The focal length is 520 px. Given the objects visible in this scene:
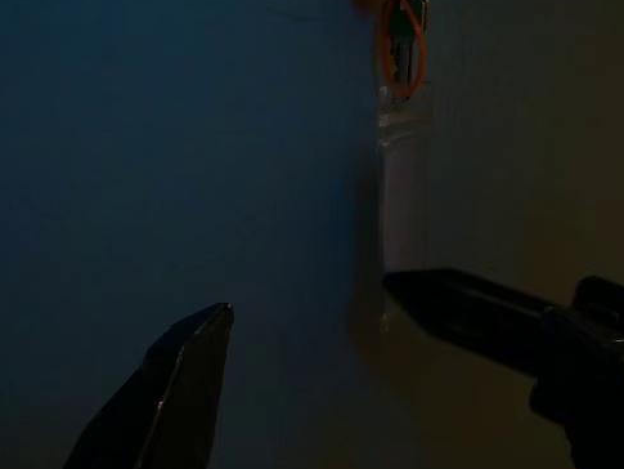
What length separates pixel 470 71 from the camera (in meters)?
0.282

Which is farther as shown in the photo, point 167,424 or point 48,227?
point 48,227

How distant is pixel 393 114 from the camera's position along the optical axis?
0.268m

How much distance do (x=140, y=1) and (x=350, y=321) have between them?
7.10 inches

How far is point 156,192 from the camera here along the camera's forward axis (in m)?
0.236

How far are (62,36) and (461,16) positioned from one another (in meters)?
0.190

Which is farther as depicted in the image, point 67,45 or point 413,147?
point 413,147

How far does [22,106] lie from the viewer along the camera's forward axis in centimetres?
21.0

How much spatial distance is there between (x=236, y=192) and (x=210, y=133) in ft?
0.096

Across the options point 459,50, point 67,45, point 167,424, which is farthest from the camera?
point 459,50

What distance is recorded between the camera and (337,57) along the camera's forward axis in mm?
251

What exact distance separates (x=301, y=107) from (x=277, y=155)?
0.025 meters

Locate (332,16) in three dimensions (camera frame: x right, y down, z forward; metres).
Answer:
(0.010, -0.101, 0.245)

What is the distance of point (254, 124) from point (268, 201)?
3.7 cm

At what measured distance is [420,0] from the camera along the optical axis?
0.787 feet

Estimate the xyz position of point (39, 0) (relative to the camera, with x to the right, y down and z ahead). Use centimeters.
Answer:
(-10.1, -8.7, 20.4)

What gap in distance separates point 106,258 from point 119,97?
0.069 metres

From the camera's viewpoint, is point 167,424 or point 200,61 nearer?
point 167,424

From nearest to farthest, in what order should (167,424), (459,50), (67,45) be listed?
(167,424) → (67,45) → (459,50)

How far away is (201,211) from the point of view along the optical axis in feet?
0.803

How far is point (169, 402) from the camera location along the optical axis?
0.250 feet

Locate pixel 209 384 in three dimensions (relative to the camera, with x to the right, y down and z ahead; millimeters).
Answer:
(-19, 28, 95)

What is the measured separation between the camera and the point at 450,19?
10.62 inches
